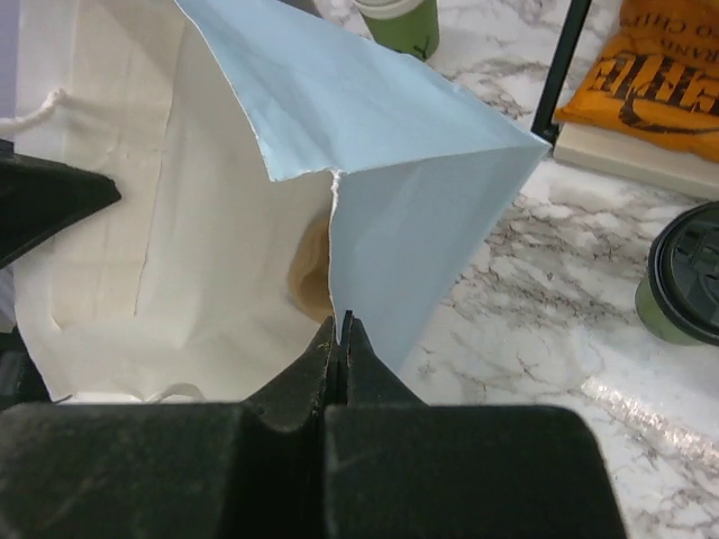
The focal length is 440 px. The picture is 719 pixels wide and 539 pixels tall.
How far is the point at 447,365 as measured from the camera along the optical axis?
404 millimetres

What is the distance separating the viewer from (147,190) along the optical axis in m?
0.203

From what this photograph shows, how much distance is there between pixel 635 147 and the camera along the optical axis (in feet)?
1.236

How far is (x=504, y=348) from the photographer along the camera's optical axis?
0.393 metres

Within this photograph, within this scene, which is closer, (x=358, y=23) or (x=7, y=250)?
(x=7, y=250)

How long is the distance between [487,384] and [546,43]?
0.361 meters

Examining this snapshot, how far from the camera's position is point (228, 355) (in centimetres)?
22.8

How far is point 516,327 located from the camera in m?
0.395

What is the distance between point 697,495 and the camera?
322 mm

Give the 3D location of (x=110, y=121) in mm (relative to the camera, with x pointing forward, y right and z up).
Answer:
(184, -106, 63)

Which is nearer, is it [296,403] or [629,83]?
[296,403]

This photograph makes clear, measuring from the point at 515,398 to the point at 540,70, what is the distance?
33.4cm

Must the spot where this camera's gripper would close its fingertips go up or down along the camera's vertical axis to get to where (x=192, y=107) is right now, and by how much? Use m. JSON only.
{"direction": "up", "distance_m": 0.094}

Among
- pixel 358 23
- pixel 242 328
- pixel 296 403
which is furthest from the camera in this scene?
pixel 358 23

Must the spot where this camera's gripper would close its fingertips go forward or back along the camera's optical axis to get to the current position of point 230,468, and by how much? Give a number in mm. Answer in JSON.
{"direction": "back", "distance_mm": 115}

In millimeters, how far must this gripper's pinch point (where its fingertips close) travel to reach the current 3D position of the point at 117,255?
123

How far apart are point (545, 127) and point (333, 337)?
370mm

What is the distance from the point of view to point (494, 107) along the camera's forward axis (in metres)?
0.461

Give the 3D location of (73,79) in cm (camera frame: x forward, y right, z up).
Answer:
(17.2, -11.4, 7.6)

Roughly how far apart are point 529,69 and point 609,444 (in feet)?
1.214

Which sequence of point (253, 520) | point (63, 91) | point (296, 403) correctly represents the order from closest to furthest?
point (253, 520) < point (296, 403) < point (63, 91)

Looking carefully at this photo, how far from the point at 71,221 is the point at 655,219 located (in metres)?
0.430

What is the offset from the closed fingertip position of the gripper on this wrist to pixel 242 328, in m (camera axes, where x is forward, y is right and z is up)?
(0.086, -0.058, -0.011)

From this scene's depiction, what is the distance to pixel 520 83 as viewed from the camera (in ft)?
1.508

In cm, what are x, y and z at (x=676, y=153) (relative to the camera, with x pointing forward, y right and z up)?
(36.5, 26.3, 9.9)

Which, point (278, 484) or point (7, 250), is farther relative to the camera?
point (7, 250)
